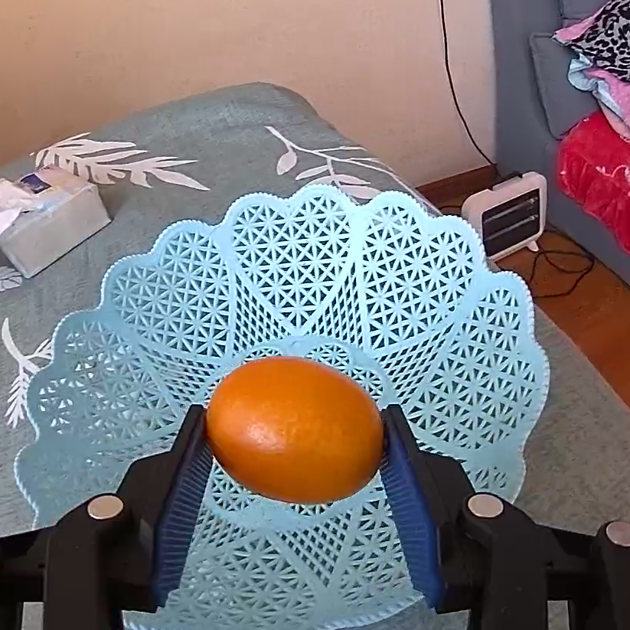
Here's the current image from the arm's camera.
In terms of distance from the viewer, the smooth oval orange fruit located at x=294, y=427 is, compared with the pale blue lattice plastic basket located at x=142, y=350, closer.
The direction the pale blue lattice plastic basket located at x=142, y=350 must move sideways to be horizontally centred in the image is right.
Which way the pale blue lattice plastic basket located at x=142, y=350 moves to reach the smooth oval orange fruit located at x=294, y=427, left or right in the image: right.
